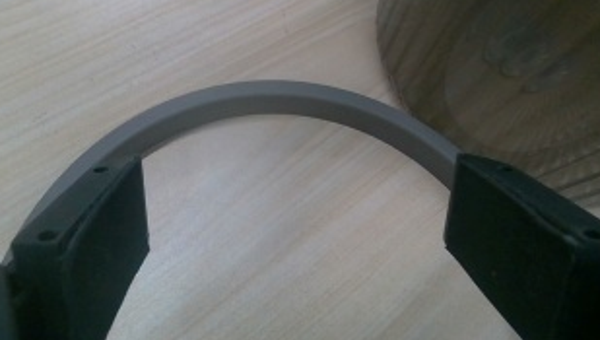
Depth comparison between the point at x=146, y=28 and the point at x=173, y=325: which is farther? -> The point at x=146, y=28 is further away.
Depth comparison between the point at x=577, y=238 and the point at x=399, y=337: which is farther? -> The point at x=399, y=337 is further away.
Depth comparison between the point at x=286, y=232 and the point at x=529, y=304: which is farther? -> The point at x=286, y=232 is further away.
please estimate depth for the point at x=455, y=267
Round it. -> The point at x=455, y=267 sits about 7 in away.
